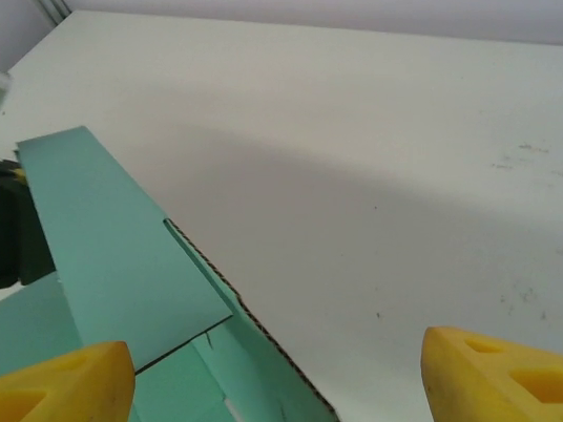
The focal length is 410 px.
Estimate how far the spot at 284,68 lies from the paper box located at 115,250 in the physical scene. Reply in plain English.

The distance is about 38.3 cm.

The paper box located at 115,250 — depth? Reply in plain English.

Roughly 15.4 cm from the viewpoint.

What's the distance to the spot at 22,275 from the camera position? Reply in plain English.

I'd say 21.6 cm.

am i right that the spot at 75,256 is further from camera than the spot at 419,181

nope

